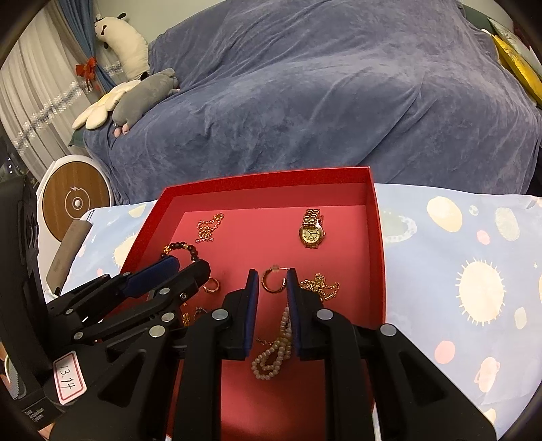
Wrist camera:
**With an aperture of 9 mm, is the gripper wide enough for the gold watch? Return a boolean.**
False

**Using the wrist camera's axes, express the position of the gold watch located at (312, 230) relative to the red tray located at (271, 184) as left/right, up/down and forward/back distances. A rough figure will do.**
Right: 36 mm, then down: 44 mm, then back: 23 mm

